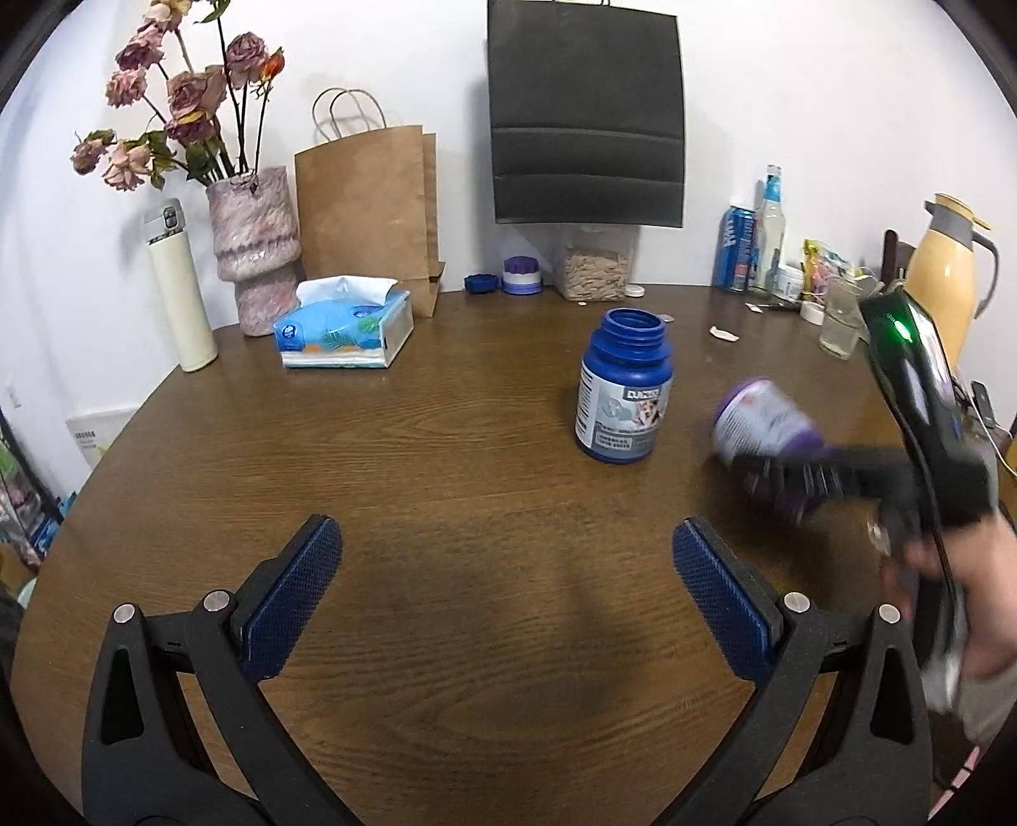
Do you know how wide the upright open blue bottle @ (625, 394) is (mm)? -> It measures about 62 mm.
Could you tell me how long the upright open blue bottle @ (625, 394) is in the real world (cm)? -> Looks like 10.9 cm.
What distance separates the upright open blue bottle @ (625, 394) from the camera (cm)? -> 24.0 cm from the camera.
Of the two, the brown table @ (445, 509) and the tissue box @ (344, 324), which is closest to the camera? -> The brown table is nearer.
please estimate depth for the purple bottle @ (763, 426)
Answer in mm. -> Roughly 226 mm.
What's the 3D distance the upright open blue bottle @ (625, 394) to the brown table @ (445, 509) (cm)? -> Close to 13.5 cm.
